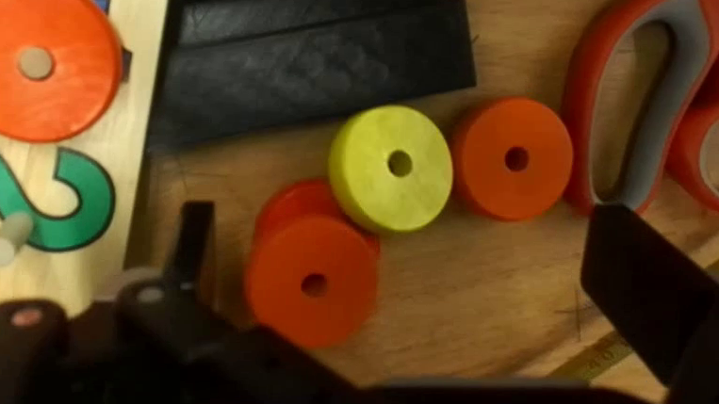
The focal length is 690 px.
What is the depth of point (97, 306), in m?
0.121
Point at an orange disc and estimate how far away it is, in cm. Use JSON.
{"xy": [33, 29], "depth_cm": 15.1}
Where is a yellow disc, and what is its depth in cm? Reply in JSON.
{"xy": [389, 153], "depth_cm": 19.0}
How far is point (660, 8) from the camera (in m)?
0.202
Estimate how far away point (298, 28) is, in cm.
18.7
